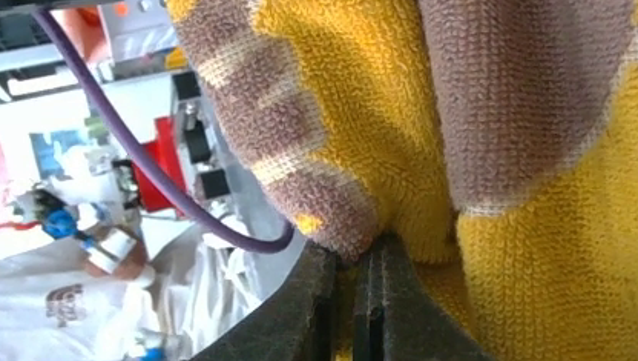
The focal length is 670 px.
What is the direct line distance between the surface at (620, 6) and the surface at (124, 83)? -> Approximately 2.120 m
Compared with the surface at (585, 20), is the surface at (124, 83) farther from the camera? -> Yes
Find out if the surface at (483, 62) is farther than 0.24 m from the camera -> No
